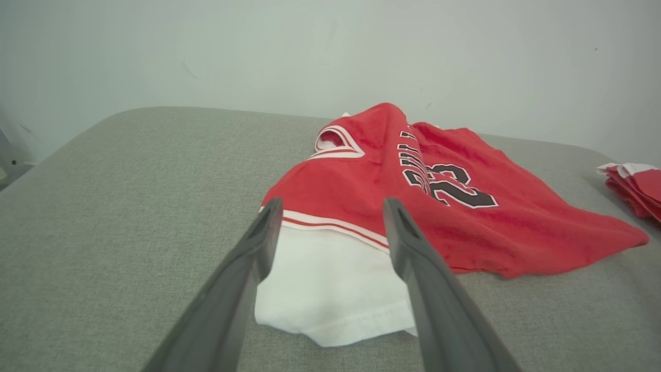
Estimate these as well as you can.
Seen from the camera, pixel 595,27 lies at a depth of 0.540 metres.
The real-world distance between pixel 476,170 and pixel 146,141 is approximately 0.436 metres.
Relative to the camera, pixel 367,324 sits at a depth of 0.169 metres.
As for pixel 552,256 and pixel 50,259, the farther away is pixel 552,256.
From where the picture was taken, pixel 476,170 is about 0.333 metres away.
Measured from the camera, the farther of pixel 265,328 and pixel 146,141 is pixel 146,141.
